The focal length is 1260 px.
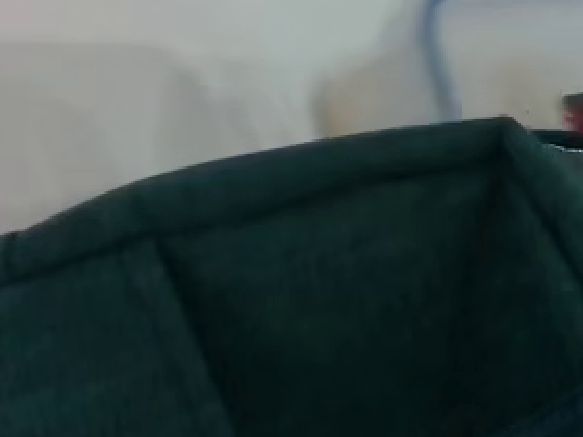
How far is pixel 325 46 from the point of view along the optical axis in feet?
1.83

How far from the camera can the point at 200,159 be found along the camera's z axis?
1.491ft

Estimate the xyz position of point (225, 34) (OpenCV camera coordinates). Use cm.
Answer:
(-2.6, -7.3, 50.2)

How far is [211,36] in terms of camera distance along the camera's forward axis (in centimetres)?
49.4

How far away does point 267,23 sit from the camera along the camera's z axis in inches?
20.83

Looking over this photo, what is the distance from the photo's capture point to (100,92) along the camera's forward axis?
42.8 cm

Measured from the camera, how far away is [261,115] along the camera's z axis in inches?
19.55

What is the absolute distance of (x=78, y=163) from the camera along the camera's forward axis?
40.5 cm

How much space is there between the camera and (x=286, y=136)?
0.50 metres

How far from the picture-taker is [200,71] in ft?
1.57

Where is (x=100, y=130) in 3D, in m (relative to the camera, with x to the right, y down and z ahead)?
(-0.062, -0.029, 0.420)
